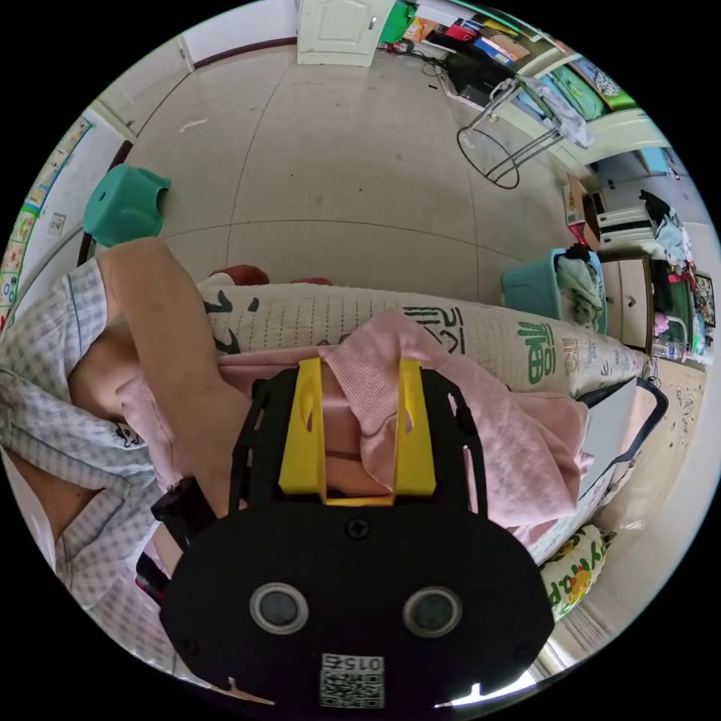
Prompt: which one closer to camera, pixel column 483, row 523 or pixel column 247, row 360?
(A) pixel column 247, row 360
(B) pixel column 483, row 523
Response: B

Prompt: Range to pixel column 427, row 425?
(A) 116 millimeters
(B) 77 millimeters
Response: B

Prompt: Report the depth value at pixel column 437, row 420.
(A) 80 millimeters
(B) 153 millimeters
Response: A

